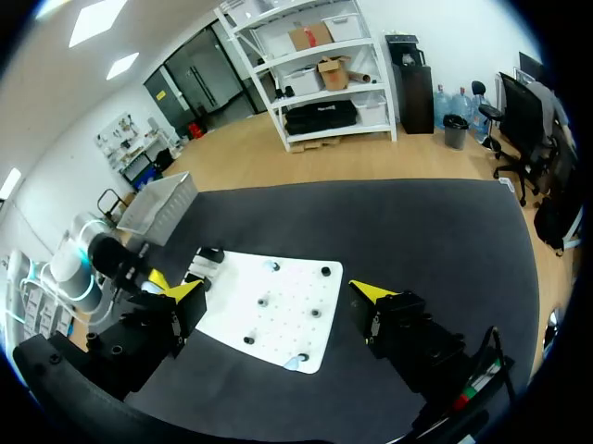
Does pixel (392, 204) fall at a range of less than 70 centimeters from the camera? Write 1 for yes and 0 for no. 1
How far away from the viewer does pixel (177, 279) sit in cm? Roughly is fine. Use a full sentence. Along the camera's viewing axis, pixel (177, 279) is 37 centimeters out.
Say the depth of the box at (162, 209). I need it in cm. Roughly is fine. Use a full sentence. The box at (162, 209) appears at a camera distance of 47 centimeters.
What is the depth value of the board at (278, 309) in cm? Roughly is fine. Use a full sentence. Looking through the camera, the board at (278, 309) is about 25 centimeters away.
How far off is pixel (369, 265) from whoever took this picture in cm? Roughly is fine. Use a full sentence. The camera sees pixel (369, 265) at a depth of 25 centimeters.
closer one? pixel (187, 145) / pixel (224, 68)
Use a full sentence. Measured from the camera, the closer of pixel (187, 145) and pixel (224, 68) is pixel (224, 68).
